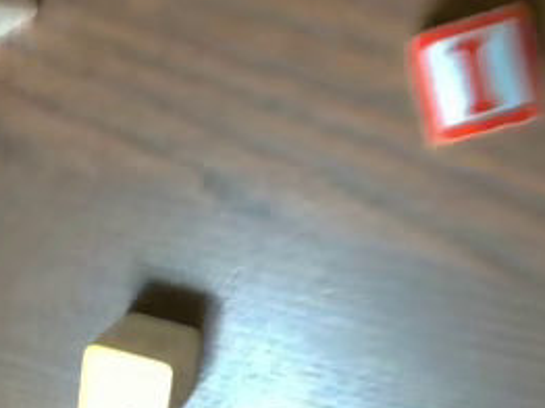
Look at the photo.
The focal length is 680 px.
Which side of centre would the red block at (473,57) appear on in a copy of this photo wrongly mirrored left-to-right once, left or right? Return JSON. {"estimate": "left"}
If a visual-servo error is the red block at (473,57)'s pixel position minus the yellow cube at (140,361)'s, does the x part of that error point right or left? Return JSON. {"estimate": "right"}
